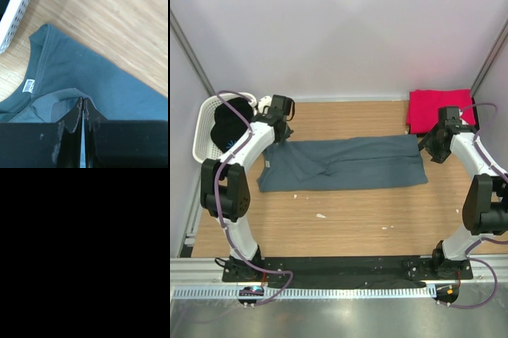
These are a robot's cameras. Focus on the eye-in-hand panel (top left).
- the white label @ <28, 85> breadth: 1.4 centimetres.
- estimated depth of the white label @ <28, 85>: 23.8 centimetres.
